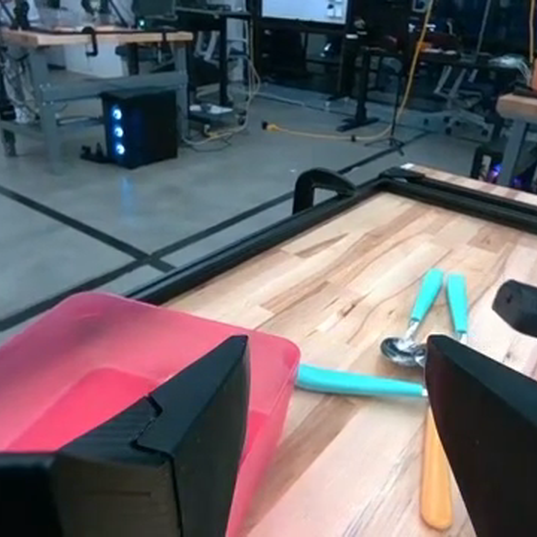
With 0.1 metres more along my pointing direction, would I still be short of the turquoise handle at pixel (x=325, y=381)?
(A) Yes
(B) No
A
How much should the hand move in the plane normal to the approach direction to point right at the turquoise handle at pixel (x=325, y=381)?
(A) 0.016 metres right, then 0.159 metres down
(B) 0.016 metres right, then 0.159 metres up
A
